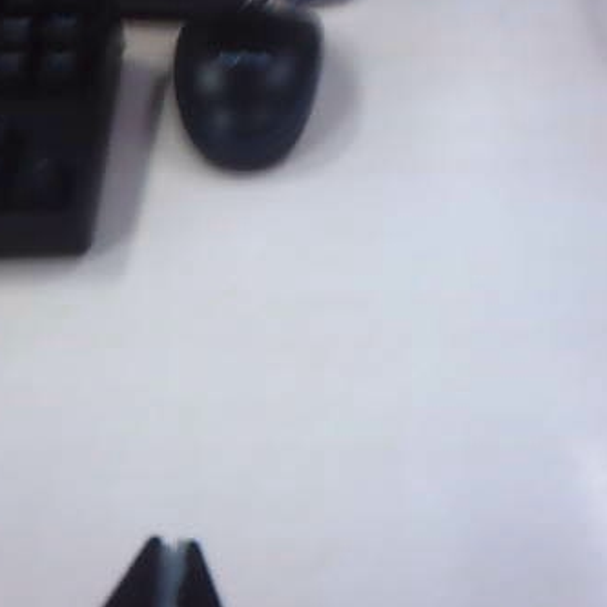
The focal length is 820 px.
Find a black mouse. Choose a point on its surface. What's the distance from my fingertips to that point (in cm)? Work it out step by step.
Where the fingertips would meet: pixel (171, 550), depth ~ 9.5 cm
Black mouse: pixel (246, 62), depth ~ 32.2 cm
Forward = object depth - fingertip depth = 32.2 - 9.5 = 22.7 cm
Right of the fingertips ~ 0.7 cm
Down from the fingertips ~ -9.9 cm
Distance = sqrt(forward**2 + right**2 + down**2) = sqrt(22.7**2 + 0.7**2 + (-9.9)**2) = 24.8 cm
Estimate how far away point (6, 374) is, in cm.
25.4
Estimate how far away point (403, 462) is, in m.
0.23
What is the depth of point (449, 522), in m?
0.22
